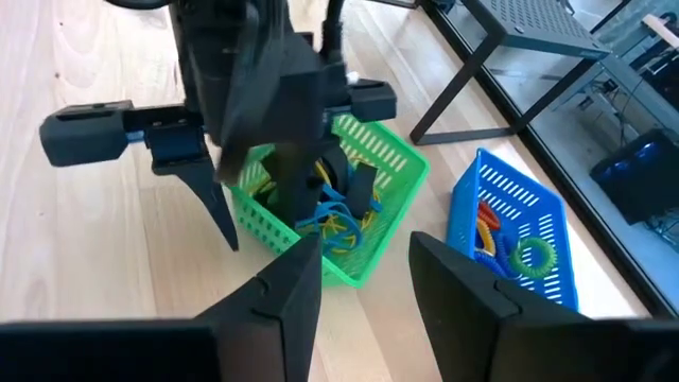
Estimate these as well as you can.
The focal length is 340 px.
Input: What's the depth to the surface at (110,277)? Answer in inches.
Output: About 8.3 in from the camera.
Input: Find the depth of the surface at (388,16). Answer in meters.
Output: Looks like 0.580 m.
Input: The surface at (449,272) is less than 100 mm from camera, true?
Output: Yes
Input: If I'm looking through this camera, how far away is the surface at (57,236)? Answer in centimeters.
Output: That's 21.1 cm.
